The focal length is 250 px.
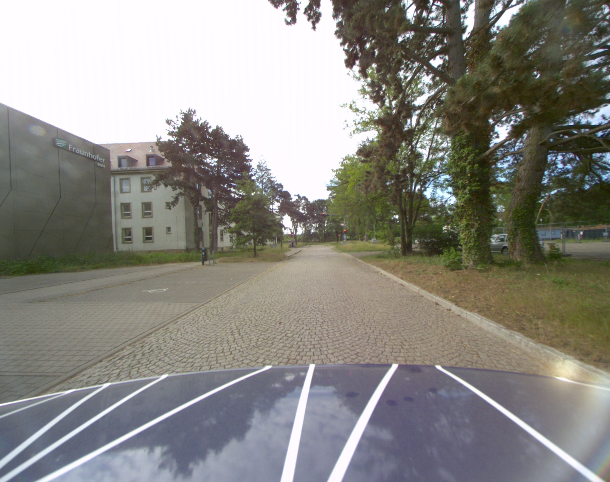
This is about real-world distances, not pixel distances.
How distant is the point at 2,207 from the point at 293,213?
57730 millimetres

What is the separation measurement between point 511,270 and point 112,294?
13.5 metres

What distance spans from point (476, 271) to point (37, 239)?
958 inches

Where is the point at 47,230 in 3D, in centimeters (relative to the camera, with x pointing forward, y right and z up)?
(1707, -1725, 72)

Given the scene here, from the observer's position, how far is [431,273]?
874 cm

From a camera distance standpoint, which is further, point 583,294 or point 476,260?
point 476,260

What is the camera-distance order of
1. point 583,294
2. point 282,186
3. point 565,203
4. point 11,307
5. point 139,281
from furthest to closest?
1. point 282,186
2. point 565,203
3. point 139,281
4. point 11,307
5. point 583,294

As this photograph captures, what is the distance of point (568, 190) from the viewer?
12.3 m

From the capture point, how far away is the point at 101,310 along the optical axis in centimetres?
690

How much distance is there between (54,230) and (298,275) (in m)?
17.9

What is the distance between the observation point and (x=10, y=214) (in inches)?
594

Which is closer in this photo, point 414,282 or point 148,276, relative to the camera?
point 414,282

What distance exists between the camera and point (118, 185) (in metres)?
34.6

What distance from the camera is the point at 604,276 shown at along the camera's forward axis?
22.9 feet

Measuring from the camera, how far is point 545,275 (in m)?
7.17

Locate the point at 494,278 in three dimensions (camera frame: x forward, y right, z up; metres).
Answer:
(6.92, 5.51, -1.07)

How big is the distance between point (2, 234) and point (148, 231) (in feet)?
88.3

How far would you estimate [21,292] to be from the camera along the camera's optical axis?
31.2 ft

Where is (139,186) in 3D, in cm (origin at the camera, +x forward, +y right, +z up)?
(3442, -2258, 747)

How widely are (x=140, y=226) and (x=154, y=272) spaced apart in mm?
23924

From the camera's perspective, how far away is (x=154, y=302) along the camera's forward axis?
25.5ft

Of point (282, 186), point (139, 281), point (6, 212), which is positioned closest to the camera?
point (139, 281)

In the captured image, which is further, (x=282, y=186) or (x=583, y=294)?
(x=282, y=186)
